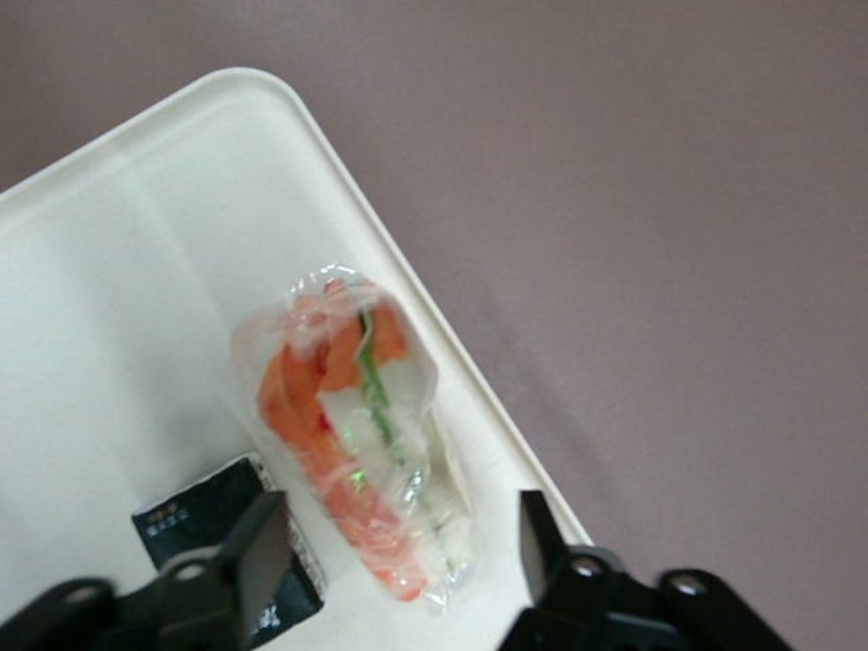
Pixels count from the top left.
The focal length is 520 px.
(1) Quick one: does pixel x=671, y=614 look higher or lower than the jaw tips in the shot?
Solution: Lower
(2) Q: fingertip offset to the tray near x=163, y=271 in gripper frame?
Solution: Left by 12.5 centimetres / up by 6.7 centimetres / forward by 10.5 centimetres
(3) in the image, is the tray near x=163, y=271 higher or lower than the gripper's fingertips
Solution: Higher
